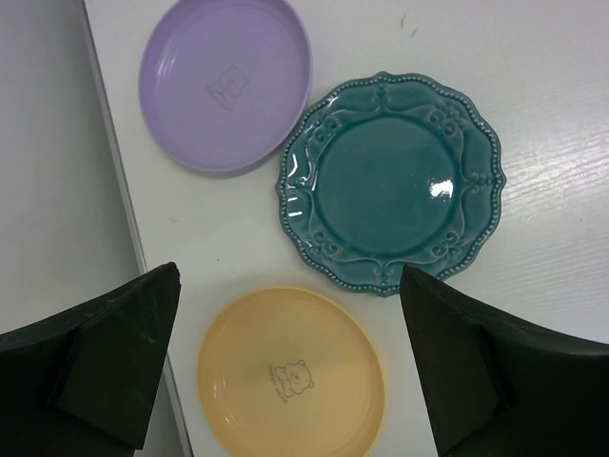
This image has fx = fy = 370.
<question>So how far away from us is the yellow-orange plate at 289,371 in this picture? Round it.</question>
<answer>~0.39 meters</answer>
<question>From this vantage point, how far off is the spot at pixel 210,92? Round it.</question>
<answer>~0.41 meters</answer>
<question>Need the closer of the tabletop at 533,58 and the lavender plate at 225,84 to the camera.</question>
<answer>the tabletop</answer>
